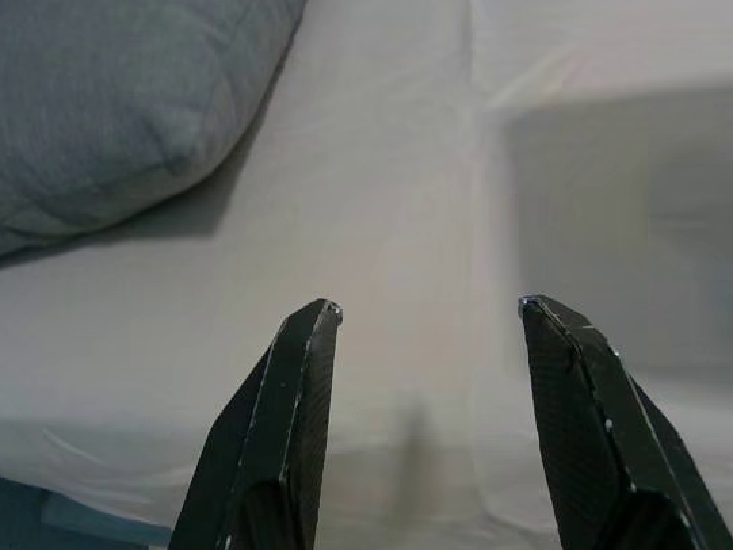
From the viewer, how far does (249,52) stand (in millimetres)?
334

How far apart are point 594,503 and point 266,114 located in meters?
0.355

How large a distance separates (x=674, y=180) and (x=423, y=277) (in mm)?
114

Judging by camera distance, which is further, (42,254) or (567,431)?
(42,254)

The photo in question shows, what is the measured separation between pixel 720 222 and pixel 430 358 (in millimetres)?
126

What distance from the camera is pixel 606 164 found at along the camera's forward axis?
0.810 feet

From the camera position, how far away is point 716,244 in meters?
0.206

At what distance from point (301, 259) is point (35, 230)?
6.79 inches

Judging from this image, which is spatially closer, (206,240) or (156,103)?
(156,103)

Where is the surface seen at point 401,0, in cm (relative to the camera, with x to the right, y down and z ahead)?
(2.7, -20.6, 41.2)

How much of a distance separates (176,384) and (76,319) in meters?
0.088

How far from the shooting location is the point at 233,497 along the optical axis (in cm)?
6.7

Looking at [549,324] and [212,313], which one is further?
[212,313]

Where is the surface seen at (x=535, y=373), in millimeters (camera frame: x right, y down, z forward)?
(31, 18, 102)

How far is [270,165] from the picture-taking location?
348 millimetres

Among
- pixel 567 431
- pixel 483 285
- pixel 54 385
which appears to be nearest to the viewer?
pixel 567 431

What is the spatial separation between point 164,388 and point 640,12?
13.02 inches

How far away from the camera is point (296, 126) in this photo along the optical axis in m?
0.363

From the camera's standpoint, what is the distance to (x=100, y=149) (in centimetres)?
27.7

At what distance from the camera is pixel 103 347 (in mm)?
302

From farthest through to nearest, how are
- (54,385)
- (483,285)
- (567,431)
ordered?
(54,385) → (483,285) → (567,431)

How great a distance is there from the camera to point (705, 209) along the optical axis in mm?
215

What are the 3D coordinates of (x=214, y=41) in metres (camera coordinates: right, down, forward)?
(-0.081, -0.125, 0.300)
